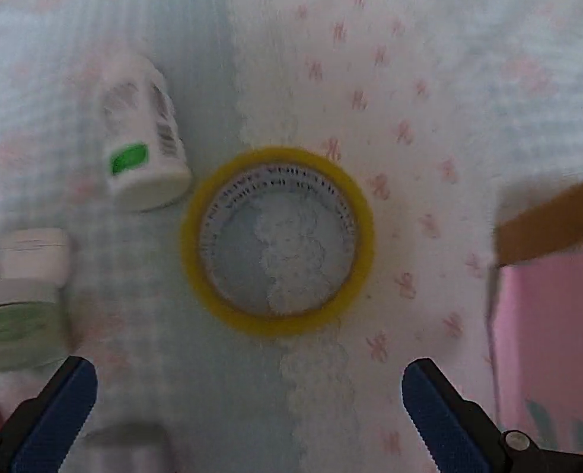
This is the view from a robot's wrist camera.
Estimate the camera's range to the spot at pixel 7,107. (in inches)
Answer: 9.1 in.
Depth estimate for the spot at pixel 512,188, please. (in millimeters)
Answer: 204 mm.
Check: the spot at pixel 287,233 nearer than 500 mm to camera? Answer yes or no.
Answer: Yes.
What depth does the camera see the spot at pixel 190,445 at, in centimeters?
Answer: 17.7 cm.
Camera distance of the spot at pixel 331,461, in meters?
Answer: 0.175 m.
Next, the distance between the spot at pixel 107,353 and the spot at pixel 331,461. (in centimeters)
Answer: 14.6 cm.
